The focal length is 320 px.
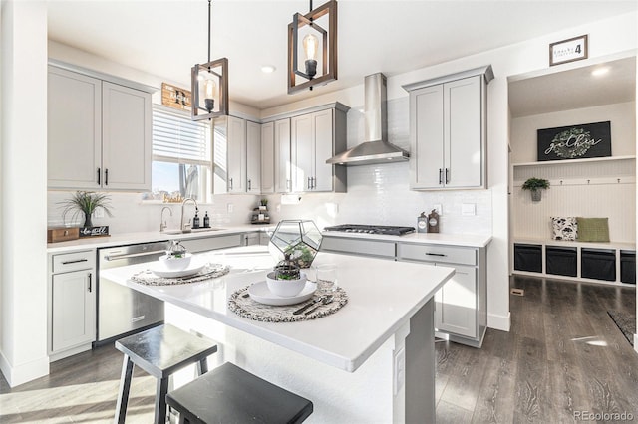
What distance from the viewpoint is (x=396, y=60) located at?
3350 mm

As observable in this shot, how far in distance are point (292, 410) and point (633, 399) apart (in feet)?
7.70

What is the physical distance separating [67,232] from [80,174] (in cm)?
51

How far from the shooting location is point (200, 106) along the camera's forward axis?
1.85 m

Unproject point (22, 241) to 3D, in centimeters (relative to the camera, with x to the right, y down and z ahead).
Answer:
(-206, 20, 222)

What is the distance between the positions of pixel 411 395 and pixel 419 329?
273 mm

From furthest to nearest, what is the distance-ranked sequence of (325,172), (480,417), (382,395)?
(325,172) > (480,417) > (382,395)

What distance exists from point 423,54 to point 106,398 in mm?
3885

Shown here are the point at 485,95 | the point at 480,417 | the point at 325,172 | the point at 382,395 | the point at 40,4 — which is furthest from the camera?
the point at 325,172

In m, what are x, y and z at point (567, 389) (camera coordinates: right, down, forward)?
(1.66, 1.19, 2.12)

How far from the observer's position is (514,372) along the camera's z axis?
92.4 inches

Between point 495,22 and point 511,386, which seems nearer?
point 511,386

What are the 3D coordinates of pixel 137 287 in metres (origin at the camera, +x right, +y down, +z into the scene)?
(-0.76, 0.31, 1.33)

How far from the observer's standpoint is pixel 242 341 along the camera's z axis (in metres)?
1.56

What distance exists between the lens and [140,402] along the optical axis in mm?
2027

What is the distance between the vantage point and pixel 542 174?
549 centimetres

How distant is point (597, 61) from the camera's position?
2711 mm

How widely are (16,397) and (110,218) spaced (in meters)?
1.67

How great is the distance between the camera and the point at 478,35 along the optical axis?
2.86m

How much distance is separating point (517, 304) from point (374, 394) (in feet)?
11.9

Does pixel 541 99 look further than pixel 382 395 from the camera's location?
Yes

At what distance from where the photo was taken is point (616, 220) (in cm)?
492

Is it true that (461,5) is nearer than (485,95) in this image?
Yes
